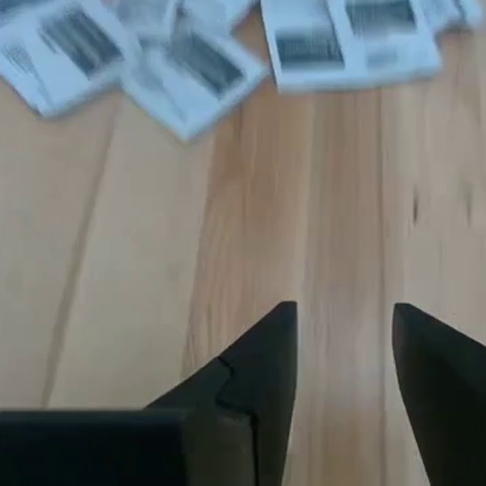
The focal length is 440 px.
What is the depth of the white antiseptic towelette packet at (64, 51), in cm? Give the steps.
Actual span ≈ 5.6 cm
Edge pixels: (6, 81), (120, 24)
Span in the image = √((120 − 6)² + (81 − 24)²) = 127 px
Depth = focal length × actual span ÷ span in the image = 440 × 5.6 ÷ 127 = 19.4 cm
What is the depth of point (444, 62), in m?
0.23
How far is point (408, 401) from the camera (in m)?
0.09
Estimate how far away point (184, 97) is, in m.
0.20
